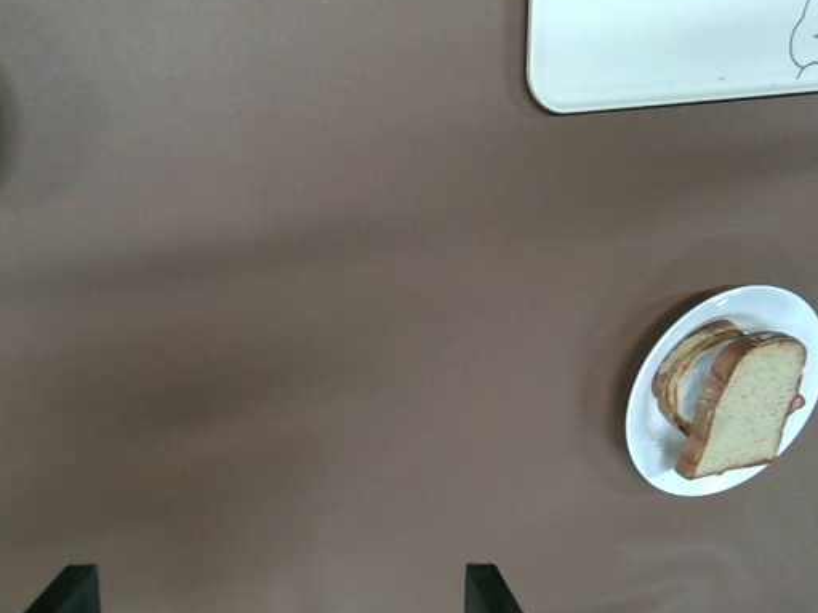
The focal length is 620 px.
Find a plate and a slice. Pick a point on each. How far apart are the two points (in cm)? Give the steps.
Plate: at (761, 308), depth ≈ 57.9 cm
Slice: at (746, 400), depth ≈ 56.0 cm
Difference across the image ≈ 9.0 cm
Depth difference = 57.9 − 56.0 = 1.9 cm
Straight-line distance = √(difference across the image² + depth difference²) = √(9.0² + 1.9²) = 9.2 cm
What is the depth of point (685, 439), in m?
0.629
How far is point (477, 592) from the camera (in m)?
0.136
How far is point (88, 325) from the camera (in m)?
0.472
